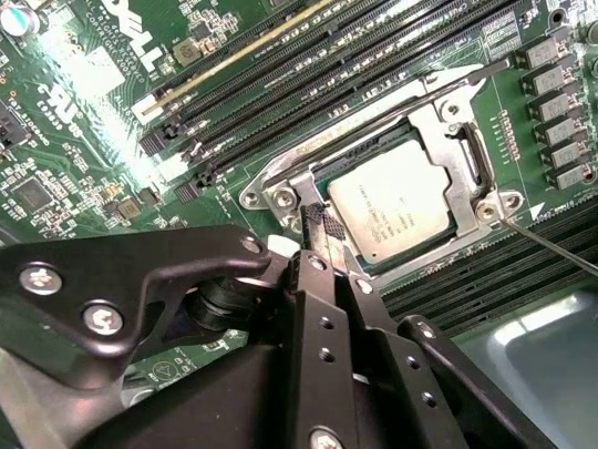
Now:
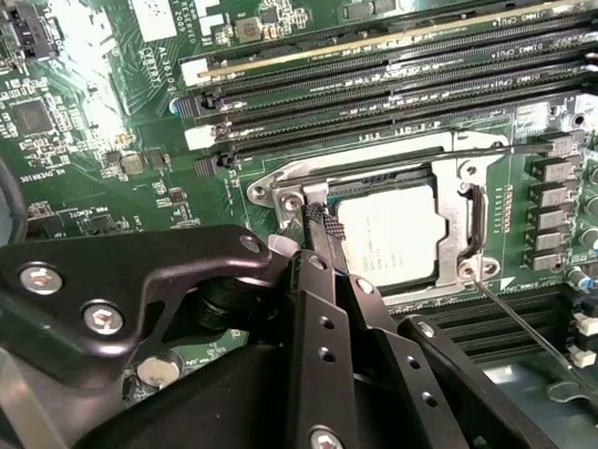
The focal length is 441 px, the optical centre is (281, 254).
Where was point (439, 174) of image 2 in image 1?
[419, 125]
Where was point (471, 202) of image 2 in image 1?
[465, 141]
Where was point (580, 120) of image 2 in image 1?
[559, 17]
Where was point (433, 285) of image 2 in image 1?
[455, 236]
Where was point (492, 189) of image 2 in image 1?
[485, 120]
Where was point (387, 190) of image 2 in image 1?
[372, 157]
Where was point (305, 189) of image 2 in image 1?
[291, 181]
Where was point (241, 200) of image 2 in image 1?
[238, 210]
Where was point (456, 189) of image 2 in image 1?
[444, 133]
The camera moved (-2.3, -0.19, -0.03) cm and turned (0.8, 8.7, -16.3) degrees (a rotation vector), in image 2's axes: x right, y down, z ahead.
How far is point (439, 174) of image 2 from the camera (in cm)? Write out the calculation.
Same point in image 1: (419, 125)
Lens distortion: small
Corrected for the turn = (419, 125) rotated by (-0.8, -8.7, 16.3) degrees = (377, 169)
Parallax in x = 377 − 439 = -62 px
Pixels from centre = 377 − 281 = 96 px
Depth = (focal length × move right − pixels from centre × move ahead) / parallax = (441 × (-2.3) − 96 × (-0.03)) / (-62) = (-1014.3 − (-2.88)) / (-62) = -1011.42 / (-62) = 16.3 cm
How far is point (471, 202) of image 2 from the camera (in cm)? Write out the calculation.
Same point in image 1: (465, 141)
Lens distortion: small
Corrected for the turn = (465, 141) rotated by (-0.8, -8.7, 16.3) degrees = (413, 197)
Parallax in x = 413 − 471 = -58 px
Pixels from centre = 413 − 281 = 132 px
Depth = (focal length × move right − pixels from centre × move ahead) / parallax = (441 × (-2.3) − 132 × (-0.03)) / (-58) = (-1014.3 − (-3.96)) / (-58) = -1010.34 / (-58) = 17.4 cm
